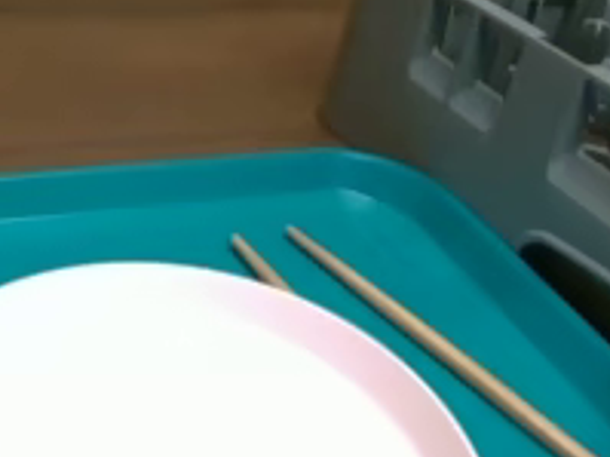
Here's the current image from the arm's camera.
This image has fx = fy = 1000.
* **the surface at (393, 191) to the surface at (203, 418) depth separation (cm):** 14.6
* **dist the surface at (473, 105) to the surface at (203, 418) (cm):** 20.5
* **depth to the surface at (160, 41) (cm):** 60.2
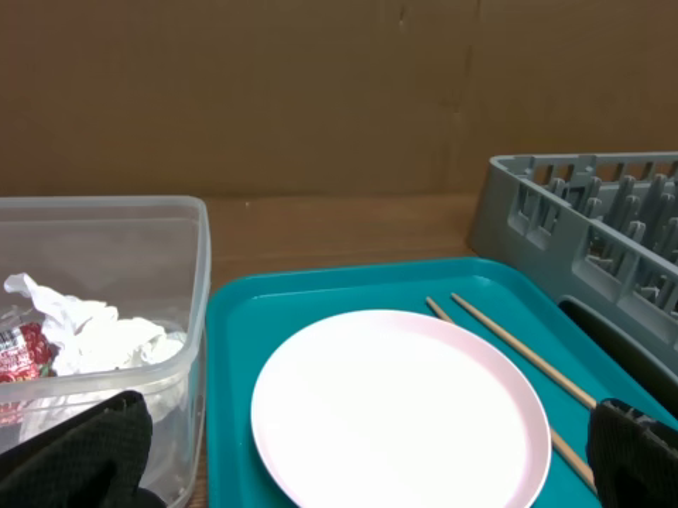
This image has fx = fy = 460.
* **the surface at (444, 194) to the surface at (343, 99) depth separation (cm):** 9.4
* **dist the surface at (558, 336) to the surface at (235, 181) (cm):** 42.5
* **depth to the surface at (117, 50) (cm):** 50.9
